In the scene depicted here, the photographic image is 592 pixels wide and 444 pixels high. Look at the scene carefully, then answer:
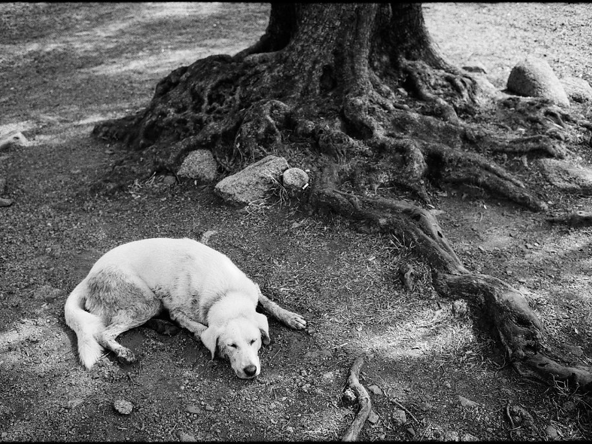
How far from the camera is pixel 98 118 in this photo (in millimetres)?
9975

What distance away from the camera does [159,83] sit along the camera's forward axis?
9.38 meters

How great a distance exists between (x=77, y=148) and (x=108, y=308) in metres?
4.96

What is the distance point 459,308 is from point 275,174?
3097 mm

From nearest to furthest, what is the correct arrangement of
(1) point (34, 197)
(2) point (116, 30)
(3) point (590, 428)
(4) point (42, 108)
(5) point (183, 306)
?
(3) point (590, 428) < (5) point (183, 306) < (1) point (34, 197) < (4) point (42, 108) < (2) point (116, 30)

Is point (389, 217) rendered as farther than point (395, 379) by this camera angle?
Yes

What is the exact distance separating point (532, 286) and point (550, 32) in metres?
9.50

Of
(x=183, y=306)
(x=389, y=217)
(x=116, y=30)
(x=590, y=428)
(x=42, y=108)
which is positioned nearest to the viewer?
(x=590, y=428)

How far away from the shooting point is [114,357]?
457 centimetres

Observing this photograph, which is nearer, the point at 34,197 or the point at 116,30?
the point at 34,197

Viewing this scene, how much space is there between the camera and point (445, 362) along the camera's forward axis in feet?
14.6

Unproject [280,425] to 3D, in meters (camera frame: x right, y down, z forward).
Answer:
(-0.13, 1.70, 4.02)

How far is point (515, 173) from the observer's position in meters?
6.92

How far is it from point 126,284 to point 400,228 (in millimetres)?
3162

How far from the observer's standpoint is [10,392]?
167 inches

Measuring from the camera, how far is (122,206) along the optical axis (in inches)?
282

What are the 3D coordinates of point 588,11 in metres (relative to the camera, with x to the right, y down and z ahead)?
(7.57, -5.45, 12.68)

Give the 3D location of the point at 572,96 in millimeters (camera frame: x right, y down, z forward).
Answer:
(4955, -2251, 8785)

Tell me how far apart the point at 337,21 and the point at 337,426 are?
632 cm

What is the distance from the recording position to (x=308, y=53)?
7.96 m

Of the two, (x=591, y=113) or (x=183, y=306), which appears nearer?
(x=183, y=306)

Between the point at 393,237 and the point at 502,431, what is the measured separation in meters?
2.47

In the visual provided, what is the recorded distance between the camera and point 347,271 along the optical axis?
18.2ft
